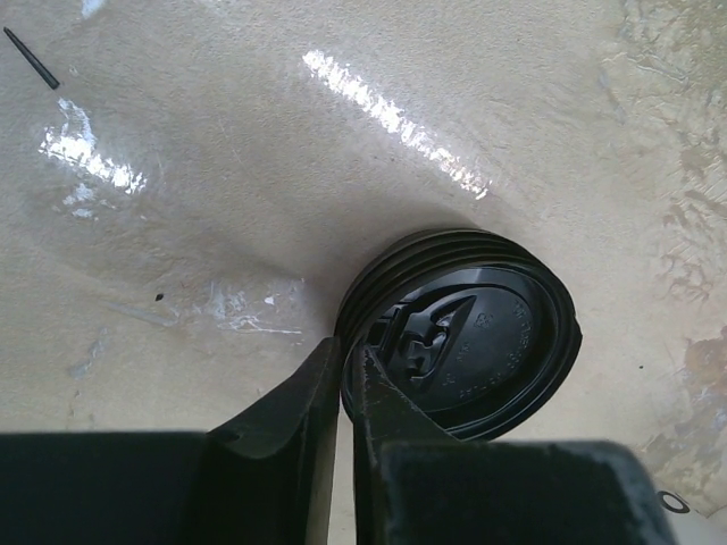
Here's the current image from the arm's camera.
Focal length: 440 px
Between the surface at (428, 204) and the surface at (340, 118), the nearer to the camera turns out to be the surface at (340, 118).
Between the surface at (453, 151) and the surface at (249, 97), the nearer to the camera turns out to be the surface at (249, 97).
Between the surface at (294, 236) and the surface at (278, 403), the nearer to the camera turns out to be the surface at (278, 403).
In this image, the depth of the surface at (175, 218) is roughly 150 mm.
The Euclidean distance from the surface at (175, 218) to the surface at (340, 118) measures 66 mm.
